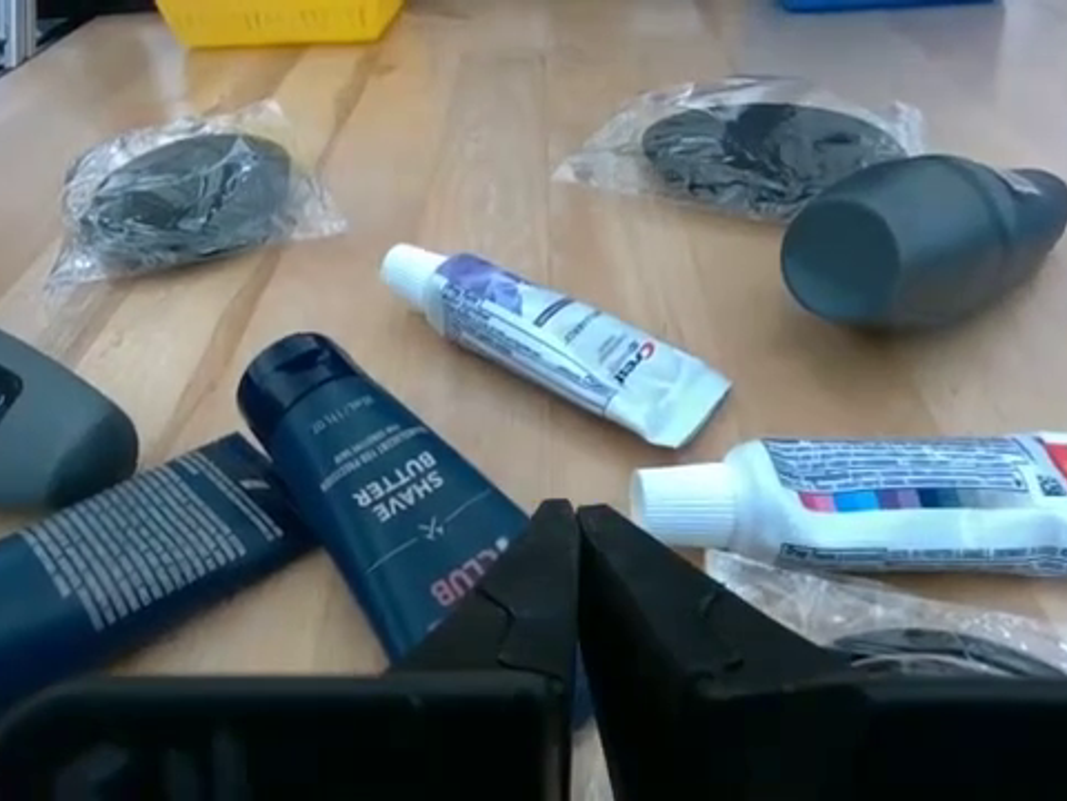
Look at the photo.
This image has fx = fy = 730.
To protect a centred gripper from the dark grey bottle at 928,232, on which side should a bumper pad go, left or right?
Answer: right
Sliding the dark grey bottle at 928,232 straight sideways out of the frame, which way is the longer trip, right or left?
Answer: left
